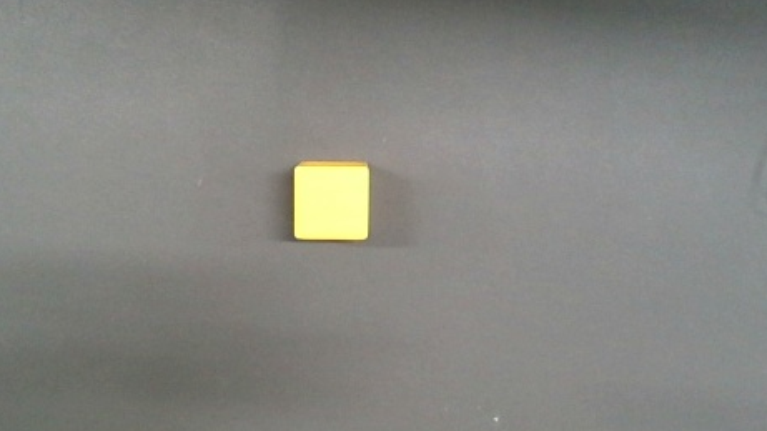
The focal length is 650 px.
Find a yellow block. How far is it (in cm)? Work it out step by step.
Pixel: (330, 198)
Endpoints: (331, 162), (331, 240)
Span in the image = 240 - 162 = 78 px
Physical span ≈ 5.3 cm
Distance = focal length · physical span / span in the image = 650 · 5.3 / 78 = 44.2 cm
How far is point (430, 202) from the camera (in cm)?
48.4
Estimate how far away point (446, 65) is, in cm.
46.4
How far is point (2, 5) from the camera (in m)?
0.461
